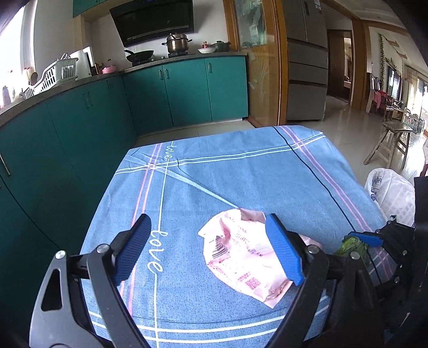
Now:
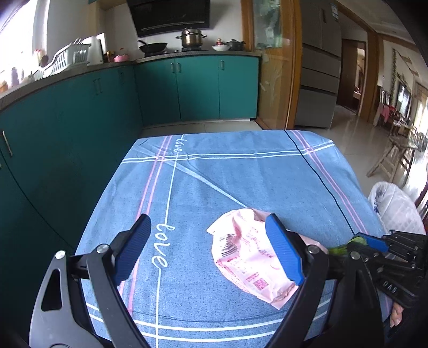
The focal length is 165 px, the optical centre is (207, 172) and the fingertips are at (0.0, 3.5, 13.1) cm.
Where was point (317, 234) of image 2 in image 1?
[311, 229]
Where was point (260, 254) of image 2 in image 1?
[250, 254]
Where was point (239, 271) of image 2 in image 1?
[231, 272]
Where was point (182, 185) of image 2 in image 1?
[173, 191]
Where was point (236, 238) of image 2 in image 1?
[225, 239]
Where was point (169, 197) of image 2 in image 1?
[162, 204]
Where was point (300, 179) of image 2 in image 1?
[291, 175]
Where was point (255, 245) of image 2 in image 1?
[244, 245]
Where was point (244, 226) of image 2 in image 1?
[233, 227]
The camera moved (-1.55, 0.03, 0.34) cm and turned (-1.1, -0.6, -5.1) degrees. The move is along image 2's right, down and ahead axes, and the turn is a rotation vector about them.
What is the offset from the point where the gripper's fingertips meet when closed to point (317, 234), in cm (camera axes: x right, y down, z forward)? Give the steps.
In image 1: (311, 229)
Lens distortion: too large to triangulate
Estimated depth ≈ 18.2 cm
Right of the camera ≈ 15.5 cm
Down from the camera ≈ 8.9 cm
From the fingertips = (right, down, depth) − fingertips = (15.5, 8.9, 18.2) − (0.0, 3.5, 13.1) = (15.5, 5.4, 5.1) cm
Between the fingers? no
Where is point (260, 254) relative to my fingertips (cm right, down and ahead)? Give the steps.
In image 1: (250, 254)
Lens distortion: too large to triangulate
Estimated depth ≈ 13.8 cm
Right of the camera ≈ 5.1 cm
Down from the camera ≈ 8.0 cm
From the fingertips = (right, down, depth) − fingertips = (5.1, 8.0, 13.8) − (0.0, 3.5, 13.1) = (5.1, 4.5, 0.7) cm
Between the fingers? no
